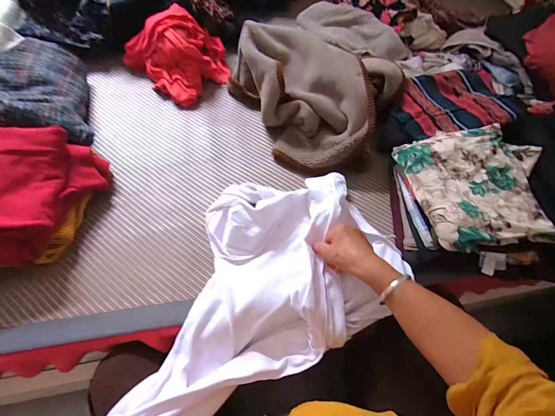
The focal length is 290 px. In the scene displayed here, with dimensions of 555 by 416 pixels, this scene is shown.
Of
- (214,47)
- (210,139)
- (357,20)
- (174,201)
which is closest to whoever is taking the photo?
(174,201)

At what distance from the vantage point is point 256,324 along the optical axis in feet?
1.561

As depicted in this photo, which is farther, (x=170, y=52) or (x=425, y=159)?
(x=170, y=52)

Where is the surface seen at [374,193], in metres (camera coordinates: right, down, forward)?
(0.212, -0.029, 0.648)

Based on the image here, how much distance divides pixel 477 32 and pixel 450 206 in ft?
2.254

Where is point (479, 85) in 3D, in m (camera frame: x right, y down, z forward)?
(0.467, -0.281, 0.697)

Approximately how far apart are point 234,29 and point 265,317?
0.815m

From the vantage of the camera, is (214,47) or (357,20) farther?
(357,20)

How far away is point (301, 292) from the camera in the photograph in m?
0.472

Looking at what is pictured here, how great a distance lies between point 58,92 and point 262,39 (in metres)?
0.459

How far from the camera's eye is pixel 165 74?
760 mm

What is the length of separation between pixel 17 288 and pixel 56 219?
0.130 m

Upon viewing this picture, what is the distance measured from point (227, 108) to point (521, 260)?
68.4 cm

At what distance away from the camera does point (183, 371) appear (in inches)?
16.93

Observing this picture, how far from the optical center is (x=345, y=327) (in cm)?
48.2

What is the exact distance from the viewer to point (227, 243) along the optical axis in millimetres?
528

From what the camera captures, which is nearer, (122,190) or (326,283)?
(326,283)

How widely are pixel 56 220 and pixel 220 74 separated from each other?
0.547 meters

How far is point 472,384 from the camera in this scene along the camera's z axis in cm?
29.9

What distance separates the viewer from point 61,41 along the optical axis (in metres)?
0.755

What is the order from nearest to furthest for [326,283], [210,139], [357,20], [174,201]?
[326,283] < [174,201] < [210,139] < [357,20]

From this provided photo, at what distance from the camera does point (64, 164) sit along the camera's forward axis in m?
0.528

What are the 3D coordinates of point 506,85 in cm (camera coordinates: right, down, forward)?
(60.8, -32.3, 79.9)
